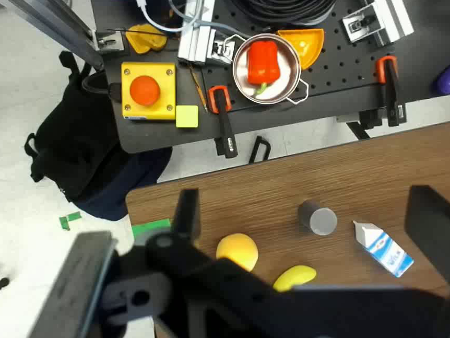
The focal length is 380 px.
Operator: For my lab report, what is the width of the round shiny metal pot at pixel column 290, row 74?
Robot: Something like 10.1cm.
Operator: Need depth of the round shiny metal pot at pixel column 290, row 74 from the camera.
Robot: 58.1cm from the camera.
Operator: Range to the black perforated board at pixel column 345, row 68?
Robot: Around 61.0cm.
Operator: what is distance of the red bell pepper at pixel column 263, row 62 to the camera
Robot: The red bell pepper at pixel column 263, row 62 sits about 55.4cm away.
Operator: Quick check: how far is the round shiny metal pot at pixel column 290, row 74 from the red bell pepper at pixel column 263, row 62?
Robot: roughly 5.2cm
